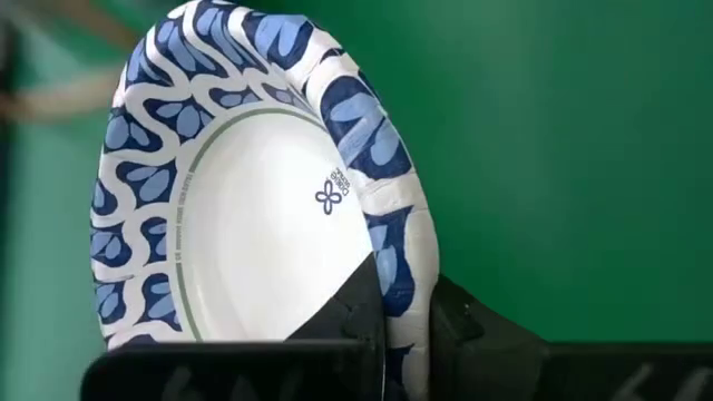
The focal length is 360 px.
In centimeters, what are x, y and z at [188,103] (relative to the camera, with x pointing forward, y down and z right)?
(15.1, -4.2, -7.2)

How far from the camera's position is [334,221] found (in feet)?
0.45

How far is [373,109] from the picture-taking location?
89 millimetres

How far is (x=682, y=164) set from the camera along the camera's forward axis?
0.614 ft

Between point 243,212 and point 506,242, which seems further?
point 506,242

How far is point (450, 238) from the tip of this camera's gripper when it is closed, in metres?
0.12

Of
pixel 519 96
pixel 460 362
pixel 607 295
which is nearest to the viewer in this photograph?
pixel 460 362

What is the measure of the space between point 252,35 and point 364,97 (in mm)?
44

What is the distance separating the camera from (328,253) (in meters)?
0.14

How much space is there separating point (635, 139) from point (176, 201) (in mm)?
243

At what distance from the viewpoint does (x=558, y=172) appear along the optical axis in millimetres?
208

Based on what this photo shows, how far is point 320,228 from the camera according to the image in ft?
0.46

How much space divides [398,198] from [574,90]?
0.606 ft

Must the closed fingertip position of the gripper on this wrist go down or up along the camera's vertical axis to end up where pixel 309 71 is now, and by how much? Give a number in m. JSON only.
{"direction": "up", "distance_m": 0.054}

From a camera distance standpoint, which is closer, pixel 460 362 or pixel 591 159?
pixel 460 362

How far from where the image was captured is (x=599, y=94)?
0.673 ft

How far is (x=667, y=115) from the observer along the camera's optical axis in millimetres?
192

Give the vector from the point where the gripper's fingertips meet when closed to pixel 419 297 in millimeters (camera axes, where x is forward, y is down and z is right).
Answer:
(-32, 1, 3)

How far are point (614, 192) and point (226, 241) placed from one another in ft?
0.68

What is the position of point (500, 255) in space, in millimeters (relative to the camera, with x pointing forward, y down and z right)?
(214, 31, 84)

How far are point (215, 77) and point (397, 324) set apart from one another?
0.12 m

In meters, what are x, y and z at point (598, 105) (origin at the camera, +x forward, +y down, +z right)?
(0.205, -0.057, 0.137)

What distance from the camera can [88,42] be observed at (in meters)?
0.38

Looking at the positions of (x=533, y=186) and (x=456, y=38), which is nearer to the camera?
(x=533, y=186)

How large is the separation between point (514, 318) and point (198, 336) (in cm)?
16.9

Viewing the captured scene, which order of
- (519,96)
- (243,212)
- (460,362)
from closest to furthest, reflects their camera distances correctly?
(460,362) < (243,212) < (519,96)

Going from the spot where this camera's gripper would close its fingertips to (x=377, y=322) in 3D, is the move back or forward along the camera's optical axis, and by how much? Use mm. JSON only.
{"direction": "back", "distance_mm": 45}
